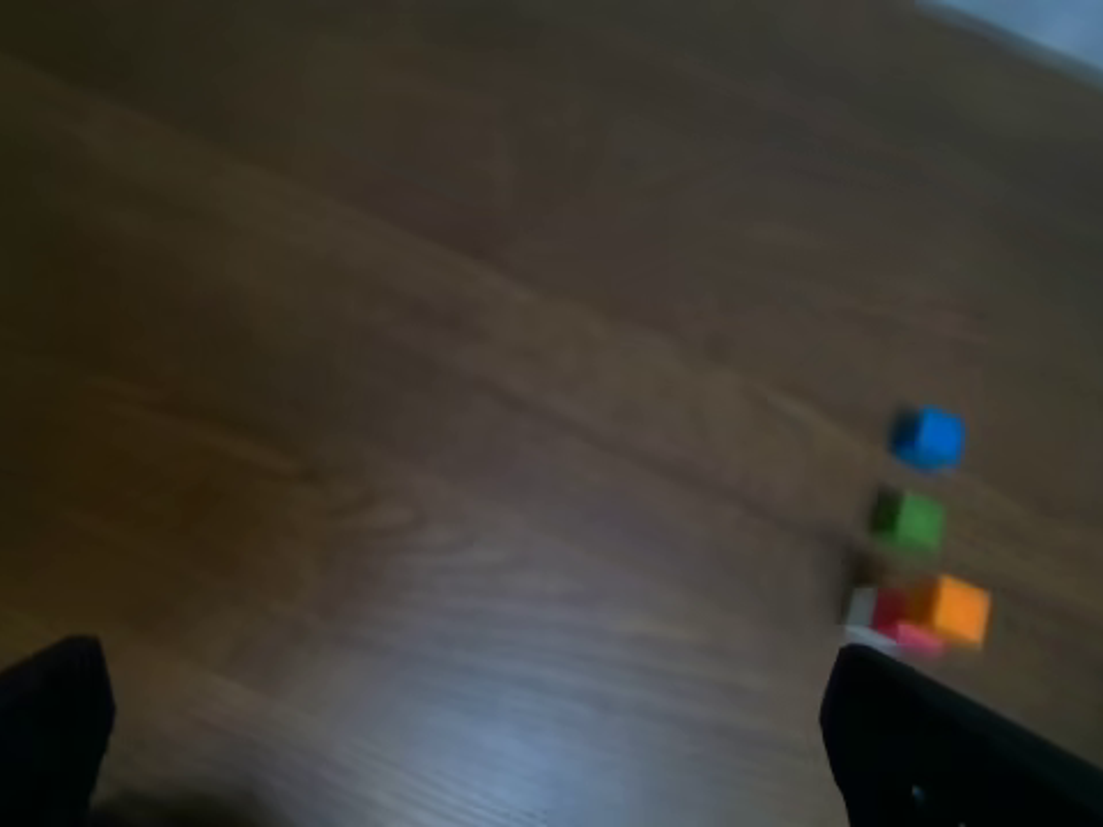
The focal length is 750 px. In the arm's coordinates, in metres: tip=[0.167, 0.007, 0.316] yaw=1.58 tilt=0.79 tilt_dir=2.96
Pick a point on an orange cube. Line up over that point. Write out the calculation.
Orange cube: at (945, 600)
Going straight down, the gripper lands at: (380, 655)
Error right in the picture ~ 0.276 m
Error up in the picture ~ 0.033 m
Picture right, in the arm's axes = (cos(yaw), sin(yaw)) = (cos(1.58), sin(1.58)) = (-0.009, 1.000)
Picture up, in the arm's axes = (-sin(yaw), cos(yaw)) = (-1.000, -0.009)
Move = error right * picture right + error up * picture up = 0.276 * (-0.009, 1.000) + 0.033 * (-1.000, -0.009) = (-0.035, 0.276) m
New position = tip + move = (0.167, 0.007) + (-0.035, 0.276) = (0.132, 0.283) m
Length of the move = sqrt((-0.035)**2 + 0.276**2) = 0.278 m
Lined up before the move (within 0.02 m)? 0.278 >= 0.02, so no
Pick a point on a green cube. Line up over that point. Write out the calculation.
Green cube: at (911, 513)
Going straight down, the gripper lands at: (380, 655)
Error right in the picture ~ 0.304 m
Error up in the picture ~ 0.086 m
Picture right, in the arm's axes = (cos(yaw), sin(yaw)) = (cos(1.58), sin(1.58)) = (-0.009, 1.000)
Picture up, in the arm's axes = (-sin(yaw), cos(yaw)) = (-1.000, -0.009)
Move = error right * picture right + error up * picture up = 0.304 * (-0.009, 1.000) + 0.086 * (-1.000, -0.009) = (-0.089, 0.303) m
New position = tip + move = (0.167, 0.007) + (-0.089, 0.303) = (0.078, 0.310) m
Length of the move = sqrt((-0.089)**2 + 0.303**2) = 0.316 m
Lined up before the move (within 0.02 m)? 0.316 >= 0.02, so no
